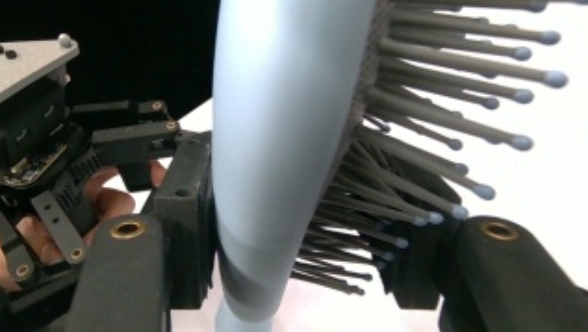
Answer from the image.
depth of pixel 562,119 (centimeters):
29
pixel 575,191 depth (centimeters):
25
pixel 43,140 ↔ pixel 84,318 distance (centimeters):
19
range delta pixel 587,162 minus pixel 84,318 (centimeters):
21
range to pixel 76,128 (centimeters):
22
measured depth of pixel 43,140 (centimeters):
21
pixel 15,63 camera depth (centimeters):
18
